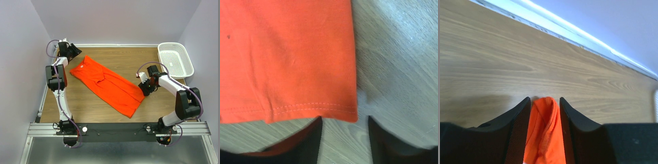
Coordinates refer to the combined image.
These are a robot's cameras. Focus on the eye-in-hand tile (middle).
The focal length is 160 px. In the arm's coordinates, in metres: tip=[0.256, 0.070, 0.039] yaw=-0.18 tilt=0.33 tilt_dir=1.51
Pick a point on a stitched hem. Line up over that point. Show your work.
Stitched hem: pixel (301, 106)
Going straight down, the gripper lands at: (345, 110)
Offset right in the picture ≈ -0.046 m
Offset up in the picture ≈ 0.002 m
Picture right, in the arm's axes = (cos(yaw), sin(yaw)) = (cos(-0.18), sin(-0.18)) = (0.984, -0.179)
Picture up, in the arm's axes = (-sin(yaw), cos(yaw)) = (0.179, 0.984)
Move = offset right × picture right + offset up × picture up = -0.046 × (0.984, -0.179) + 0.002 × (0.179, 0.984) = (-0.045, 0.010) m
Goal = tip + move = (0.256, 0.070) + (-0.045, 0.010) = (0.211, 0.080) m
Length of the move = √((-0.045)² + 0.010²) = 0.046 m
Lined up already (within 0.02 m)? 0.046 ≥ 0.02, so no
